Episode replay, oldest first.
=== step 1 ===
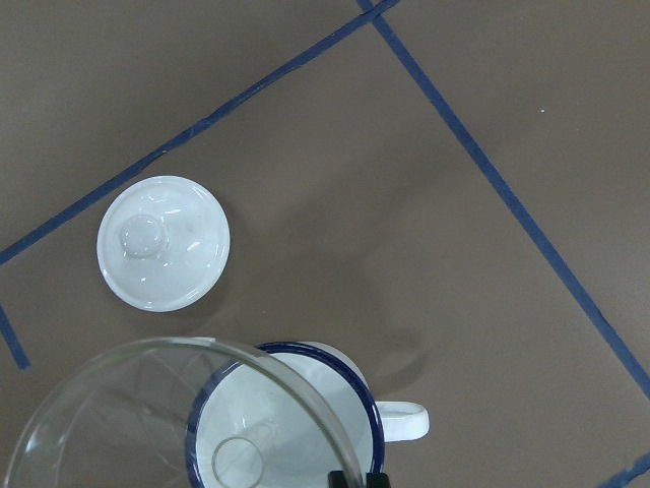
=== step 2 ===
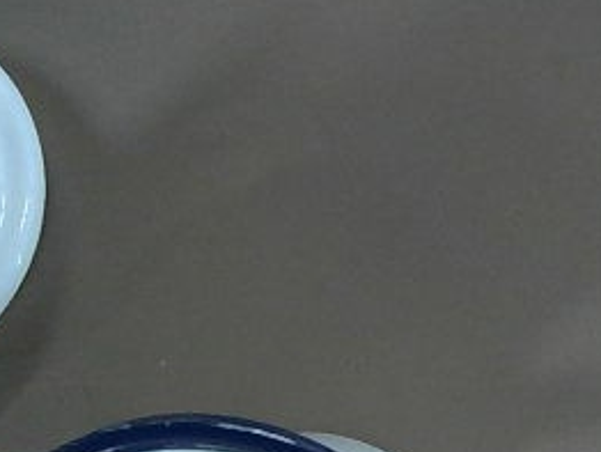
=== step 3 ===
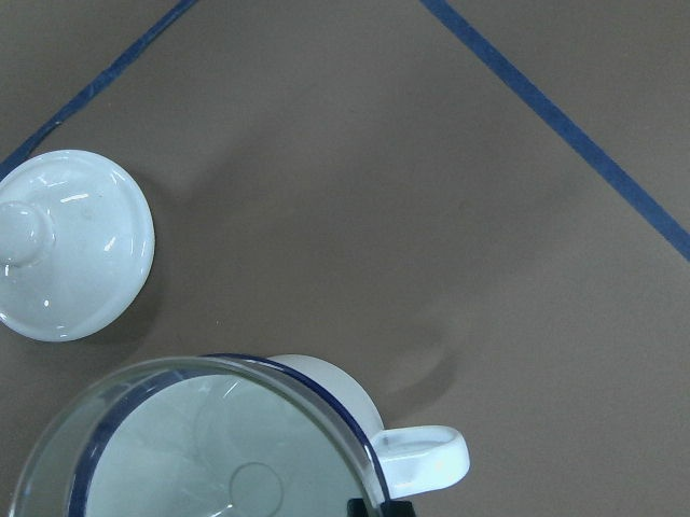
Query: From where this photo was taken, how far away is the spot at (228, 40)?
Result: 29.1 cm
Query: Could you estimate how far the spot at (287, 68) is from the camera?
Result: 28.4 cm
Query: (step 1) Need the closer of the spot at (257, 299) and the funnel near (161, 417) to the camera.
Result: the funnel near (161, 417)
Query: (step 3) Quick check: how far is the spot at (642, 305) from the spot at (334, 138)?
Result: 17.7 cm
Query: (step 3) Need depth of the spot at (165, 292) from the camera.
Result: 27.9 cm
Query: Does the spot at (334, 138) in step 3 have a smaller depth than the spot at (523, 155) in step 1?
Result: yes
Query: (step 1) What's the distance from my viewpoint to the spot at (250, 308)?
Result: 37.3 cm
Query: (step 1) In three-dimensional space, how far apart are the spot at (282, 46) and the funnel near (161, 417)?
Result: 31.2 cm
